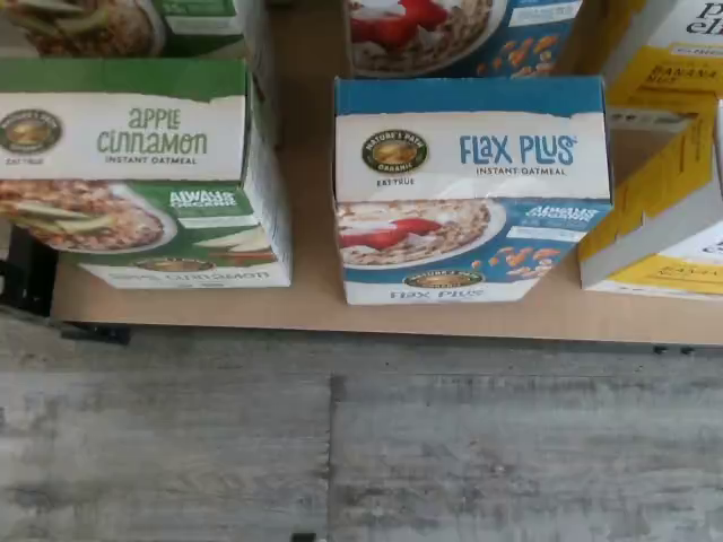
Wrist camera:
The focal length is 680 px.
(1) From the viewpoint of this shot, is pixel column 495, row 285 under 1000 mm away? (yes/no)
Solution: yes
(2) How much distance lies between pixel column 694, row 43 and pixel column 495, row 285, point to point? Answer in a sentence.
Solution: The direct distance between pixel column 694, row 43 and pixel column 495, row 285 works out to 181 mm.
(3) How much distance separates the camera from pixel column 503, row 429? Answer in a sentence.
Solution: From the lens, pixel column 503, row 429 is about 555 mm away.
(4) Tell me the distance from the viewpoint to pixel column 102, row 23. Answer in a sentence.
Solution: The distance from the camera to pixel column 102, row 23 comes out to 368 mm.
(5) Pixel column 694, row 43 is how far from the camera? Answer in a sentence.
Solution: Measured from the camera, pixel column 694, row 43 is 400 mm away.
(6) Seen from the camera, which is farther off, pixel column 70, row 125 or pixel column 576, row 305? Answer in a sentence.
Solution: Out of pixel column 70, row 125 and pixel column 576, row 305, the one further from the camera is pixel column 576, row 305.
